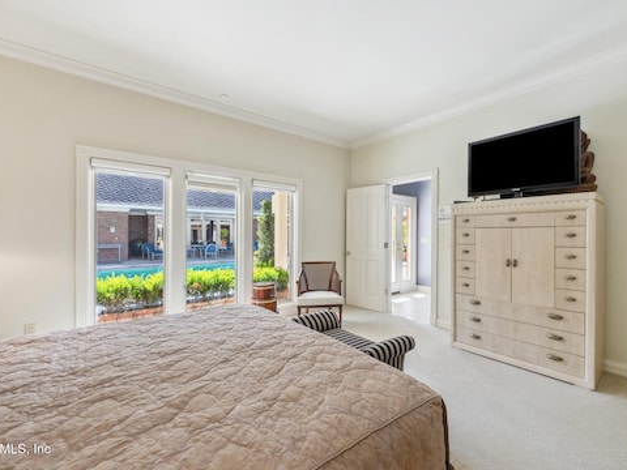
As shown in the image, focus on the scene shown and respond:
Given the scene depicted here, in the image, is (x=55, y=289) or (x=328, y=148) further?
(x=328, y=148)

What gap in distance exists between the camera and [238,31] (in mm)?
2586

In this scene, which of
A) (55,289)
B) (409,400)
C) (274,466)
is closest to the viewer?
(274,466)

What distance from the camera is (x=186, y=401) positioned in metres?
1.11

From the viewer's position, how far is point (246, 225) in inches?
170

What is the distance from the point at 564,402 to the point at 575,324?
621mm

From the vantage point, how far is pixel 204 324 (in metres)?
2.01

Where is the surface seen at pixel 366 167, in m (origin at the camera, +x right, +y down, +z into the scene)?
(0.94, -1.15, 5.06)

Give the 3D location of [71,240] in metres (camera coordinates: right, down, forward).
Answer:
(-2.37, 0.06, 3.30)

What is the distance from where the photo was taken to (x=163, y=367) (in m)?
1.41

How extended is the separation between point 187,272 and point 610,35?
15.9 feet

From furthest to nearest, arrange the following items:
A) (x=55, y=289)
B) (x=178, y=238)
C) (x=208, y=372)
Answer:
(x=178, y=238)
(x=55, y=289)
(x=208, y=372)

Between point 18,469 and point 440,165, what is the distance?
4210mm

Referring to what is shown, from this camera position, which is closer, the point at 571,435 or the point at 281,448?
the point at 281,448

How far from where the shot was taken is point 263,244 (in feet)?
14.9

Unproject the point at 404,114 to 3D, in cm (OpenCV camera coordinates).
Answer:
(128, -167, 404)

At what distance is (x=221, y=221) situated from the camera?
4.22 meters

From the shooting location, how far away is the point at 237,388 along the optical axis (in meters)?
1.18

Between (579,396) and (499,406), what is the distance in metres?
0.68

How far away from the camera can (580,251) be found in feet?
7.26

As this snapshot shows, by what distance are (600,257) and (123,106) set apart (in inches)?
193

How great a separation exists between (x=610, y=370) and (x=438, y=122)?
3309 millimetres
